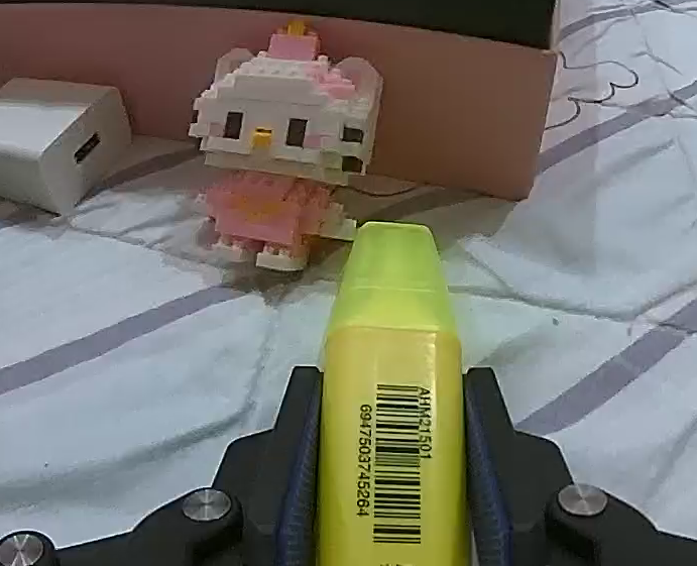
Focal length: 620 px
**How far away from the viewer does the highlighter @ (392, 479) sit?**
9.2 cm

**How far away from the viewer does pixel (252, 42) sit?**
14.9 cm

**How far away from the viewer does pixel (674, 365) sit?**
12.1 cm

